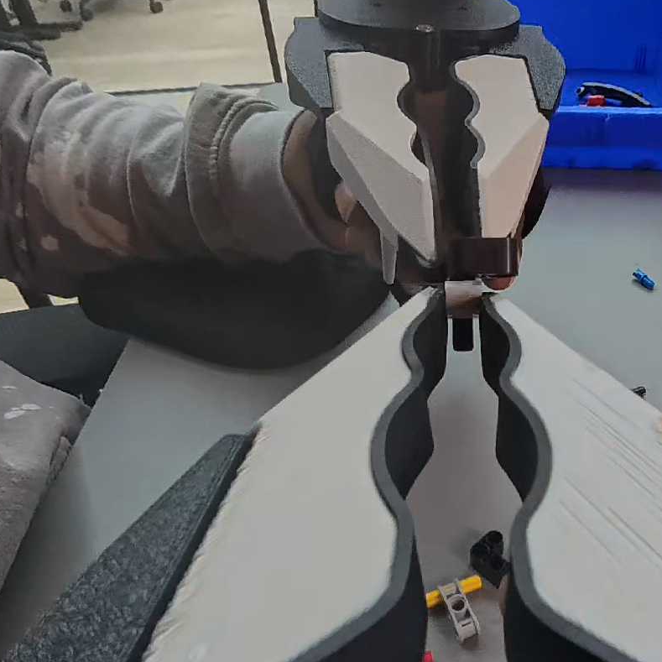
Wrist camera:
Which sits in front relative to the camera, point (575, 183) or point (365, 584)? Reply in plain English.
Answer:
Measured from the camera, the closer of point (575, 183) and point (365, 584) is point (365, 584).
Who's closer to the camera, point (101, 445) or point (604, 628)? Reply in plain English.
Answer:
Of point (604, 628) and point (101, 445), the one nearer the lens is point (604, 628).
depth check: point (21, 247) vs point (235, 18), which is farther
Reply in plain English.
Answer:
Of point (21, 247) and point (235, 18), the more remote from the camera is point (235, 18).
